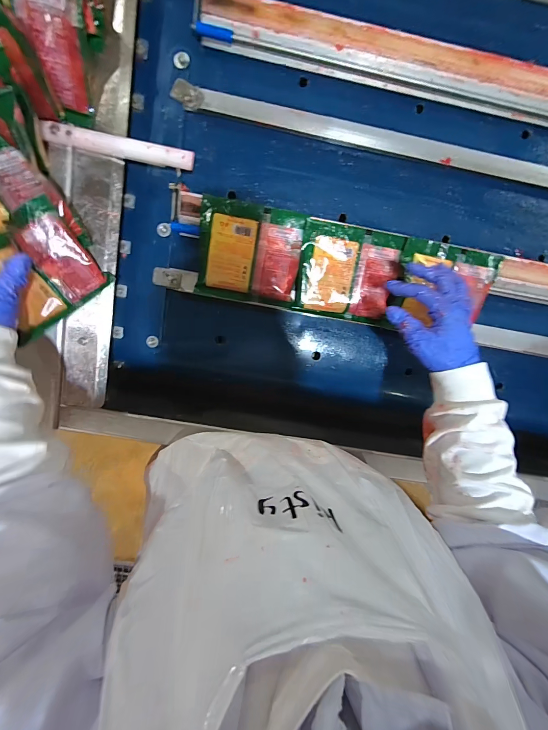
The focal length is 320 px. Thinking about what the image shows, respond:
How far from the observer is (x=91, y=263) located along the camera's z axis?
43.7 centimetres

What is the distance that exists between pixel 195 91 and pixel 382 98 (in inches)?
10.00

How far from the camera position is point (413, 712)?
0.434 ft

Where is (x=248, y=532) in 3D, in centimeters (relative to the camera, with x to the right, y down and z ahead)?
(-1.6, 10.5, 20.2)

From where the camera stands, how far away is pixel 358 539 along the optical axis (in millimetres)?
223

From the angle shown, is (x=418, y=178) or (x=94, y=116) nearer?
(x=94, y=116)

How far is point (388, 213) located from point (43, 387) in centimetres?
57.6

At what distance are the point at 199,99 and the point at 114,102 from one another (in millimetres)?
108

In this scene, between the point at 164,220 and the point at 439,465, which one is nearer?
the point at 439,465

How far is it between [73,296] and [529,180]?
657 mm

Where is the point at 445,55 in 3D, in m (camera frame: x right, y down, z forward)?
(0.226, -0.408, 0.423)

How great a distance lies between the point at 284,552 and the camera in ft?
0.606

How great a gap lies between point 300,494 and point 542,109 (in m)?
0.601

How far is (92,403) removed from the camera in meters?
0.483

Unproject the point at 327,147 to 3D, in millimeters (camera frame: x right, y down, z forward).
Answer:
(75, -308, 455)

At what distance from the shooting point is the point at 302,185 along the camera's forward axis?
464 mm

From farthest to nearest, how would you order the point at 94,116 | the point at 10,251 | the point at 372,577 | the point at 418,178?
the point at 418,178 → the point at 94,116 → the point at 10,251 → the point at 372,577

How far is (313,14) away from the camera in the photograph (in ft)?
1.310

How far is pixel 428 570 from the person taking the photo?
0.763 feet

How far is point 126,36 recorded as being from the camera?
0.398 metres

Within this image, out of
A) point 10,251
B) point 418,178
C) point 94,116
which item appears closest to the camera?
point 10,251

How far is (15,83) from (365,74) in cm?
41.4

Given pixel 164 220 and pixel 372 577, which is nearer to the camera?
pixel 372 577
